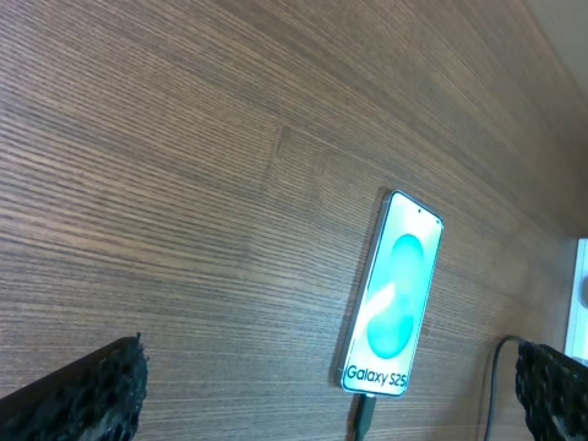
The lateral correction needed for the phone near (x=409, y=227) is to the right.
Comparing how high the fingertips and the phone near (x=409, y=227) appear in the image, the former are lower.
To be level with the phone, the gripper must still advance 203 mm.
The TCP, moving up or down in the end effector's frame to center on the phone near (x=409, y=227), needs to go 67 mm down.
